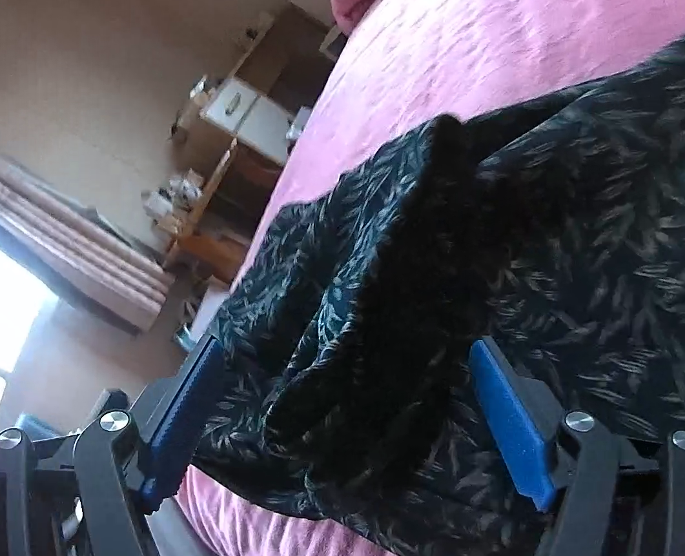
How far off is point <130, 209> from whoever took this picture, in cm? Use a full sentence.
In camera coordinates, point <130, 209> has a depth of 166.4 cm.
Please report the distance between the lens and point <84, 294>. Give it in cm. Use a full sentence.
The camera is separated from point <84, 294> by 141.5 cm.
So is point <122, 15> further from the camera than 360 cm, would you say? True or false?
False
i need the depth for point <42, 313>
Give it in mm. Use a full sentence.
In this image, the depth of point <42, 313> is roughly 1411 mm.
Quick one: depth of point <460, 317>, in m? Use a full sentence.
The camera is separated from point <460, 317> by 0.158 m.
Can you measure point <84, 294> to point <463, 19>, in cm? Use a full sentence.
Measured point to point, point <84, 294> and point <463, 19> are 165.6 cm apart.
